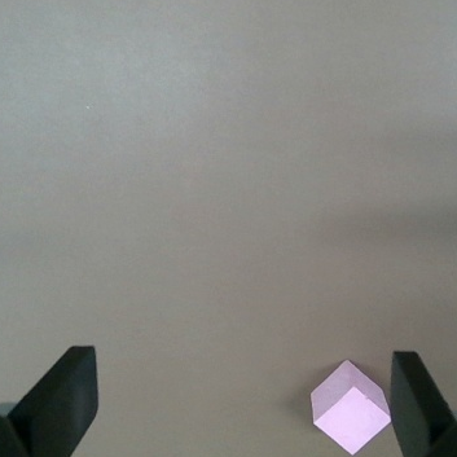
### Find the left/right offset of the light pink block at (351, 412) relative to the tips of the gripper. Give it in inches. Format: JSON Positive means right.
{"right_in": 3.6}

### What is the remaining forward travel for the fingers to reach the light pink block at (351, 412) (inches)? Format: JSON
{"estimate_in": 14.3}

